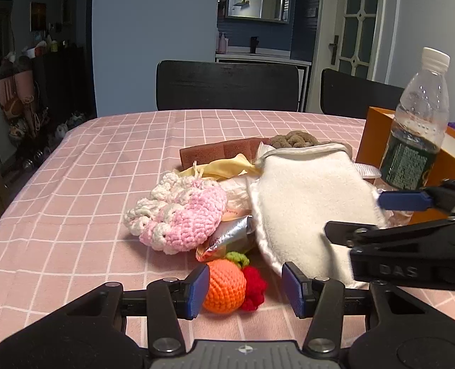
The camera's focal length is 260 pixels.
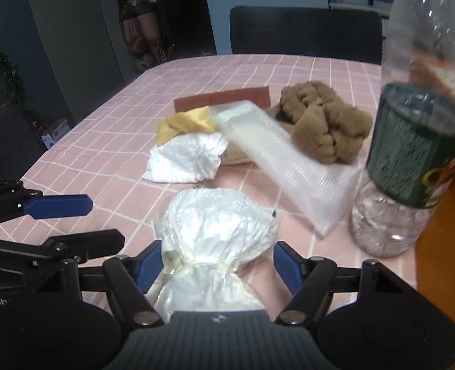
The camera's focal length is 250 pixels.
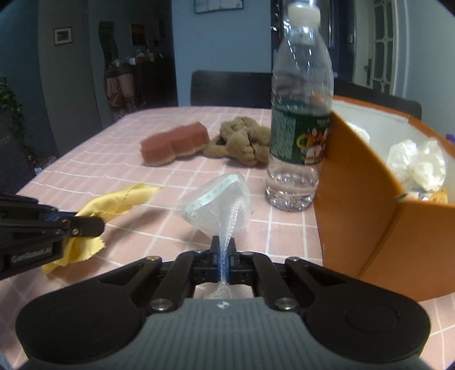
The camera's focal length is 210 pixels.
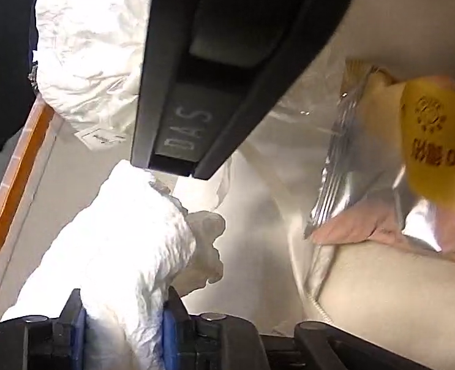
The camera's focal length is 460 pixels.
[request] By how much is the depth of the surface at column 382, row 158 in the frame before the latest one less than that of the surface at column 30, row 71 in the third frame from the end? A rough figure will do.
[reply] 1.12m.
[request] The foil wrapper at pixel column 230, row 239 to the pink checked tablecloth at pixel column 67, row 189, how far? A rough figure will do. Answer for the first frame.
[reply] 0.30m.
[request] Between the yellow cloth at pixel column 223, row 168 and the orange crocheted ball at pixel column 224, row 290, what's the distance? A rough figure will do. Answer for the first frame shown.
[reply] 0.17m.
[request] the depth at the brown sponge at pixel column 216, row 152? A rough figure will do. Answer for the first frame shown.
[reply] 0.38m.
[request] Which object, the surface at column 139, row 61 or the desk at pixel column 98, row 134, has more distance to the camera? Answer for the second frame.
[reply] The surface at column 139, row 61.
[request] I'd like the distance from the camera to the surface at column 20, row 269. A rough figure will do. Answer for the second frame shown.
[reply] 0.08m.
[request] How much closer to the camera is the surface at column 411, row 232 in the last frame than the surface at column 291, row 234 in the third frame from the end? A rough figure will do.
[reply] 0.05m.
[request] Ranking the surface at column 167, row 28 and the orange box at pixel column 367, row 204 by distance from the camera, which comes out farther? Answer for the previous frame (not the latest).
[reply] The surface at column 167, row 28.
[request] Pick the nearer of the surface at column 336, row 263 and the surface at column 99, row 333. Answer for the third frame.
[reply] The surface at column 99, row 333.
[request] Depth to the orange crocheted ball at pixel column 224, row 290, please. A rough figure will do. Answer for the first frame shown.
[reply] 0.18m.
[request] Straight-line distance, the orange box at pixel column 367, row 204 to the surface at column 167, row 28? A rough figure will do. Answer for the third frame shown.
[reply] 4.61m.
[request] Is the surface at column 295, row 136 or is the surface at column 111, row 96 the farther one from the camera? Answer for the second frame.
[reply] The surface at column 111, row 96.
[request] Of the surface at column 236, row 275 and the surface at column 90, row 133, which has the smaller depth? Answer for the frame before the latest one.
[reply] The surface at column 236, row 275.
